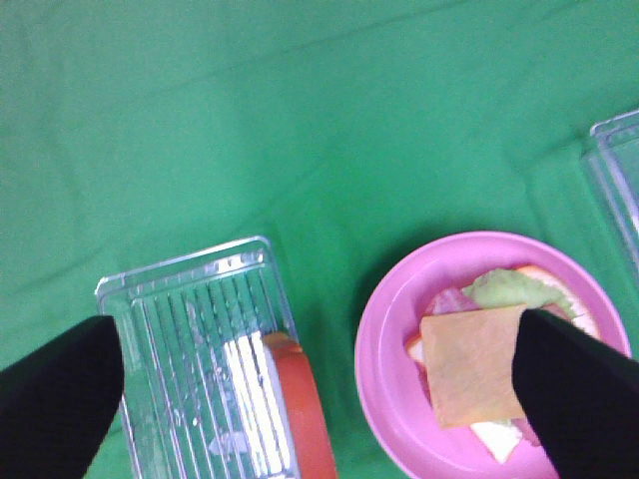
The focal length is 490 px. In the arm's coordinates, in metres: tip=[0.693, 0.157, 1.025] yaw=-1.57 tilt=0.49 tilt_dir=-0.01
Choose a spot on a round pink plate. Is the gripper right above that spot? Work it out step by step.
Round pink plate: at (429, 451)
Where the gripper would land: (306, 301)
Offset right in the picture ≈ 0.096 m
Offset up in the picture ≈ -0.112 m
Picture right, in the arm's axes = (cos(yaw), sin(yaw)) = (cos(-1.57), sin(-1.57)) = (0.001, -1.000)
Picture up, in the arm's axes = (-sin(yaw), cos(yaw)) = (1.000, 0.001)
Move = offset right × picture right + offset up × picture up = 0.096 × (0.001, -1.000) + (-0.112) × (1.000, 0.001) = (-0.112, -0.096) m
Goal = tip + move = (0.693, 0.157) + (-0.112, -0.096) = (0.581, 0.061) m
Distance to move = √((-0.112)² + (-0.096)²) = 0.148 m
Lined up (within 0.02 m)? 0.148 ≥ 0.02, so no
